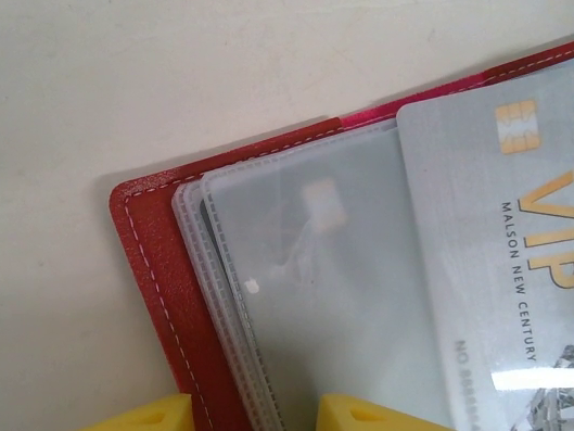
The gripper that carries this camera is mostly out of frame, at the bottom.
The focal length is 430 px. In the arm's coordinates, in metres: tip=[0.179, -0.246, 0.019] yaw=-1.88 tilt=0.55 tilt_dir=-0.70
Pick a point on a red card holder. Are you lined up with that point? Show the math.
Red card holder: pixel (140, 202)
Spot straight below the gripper: (253, 409)
Gap right in the picture ≈ -0.025 m
Gap up in the picture ≈ 0.048 m
Picture right, in the arm's axes = (cos(yaw), sin(yaw)) = (cos(-1.88), sin(-1.88)) = (-0.304, -0.953)
Picture up, in the arm's axes = (-sin(yaw), cos(yaw)) = (0.953, -0.304)
Move = gap right · picture right + gap up · picture up = -0.025 · (-0.304, -0.953) + 0.048 · (0.953, -0.304) = (0.053, 0.009) m
Goal = tip + move = (0.179, -0.246) + (0.053, 0.009) = (0.232, -0.237) m
Length of the move = √(0.053² + 0.009²) = 0.054 m
Lined up (within 0.02 m)? 0.054 ≥ 0.02, so no
